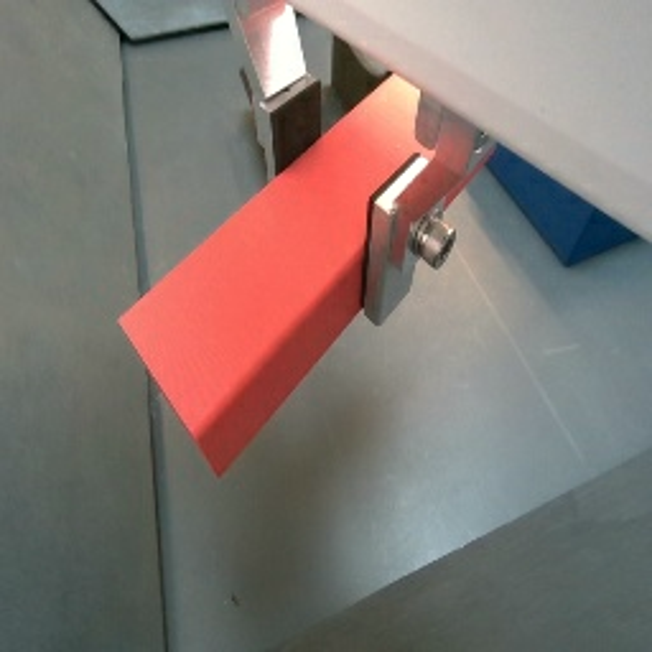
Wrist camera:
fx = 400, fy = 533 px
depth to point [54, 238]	26.0 cm
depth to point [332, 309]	13.0 cm
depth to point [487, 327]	29.2 cm
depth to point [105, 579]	18.5 cm
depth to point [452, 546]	22.0 cm
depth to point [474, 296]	30.5 cm
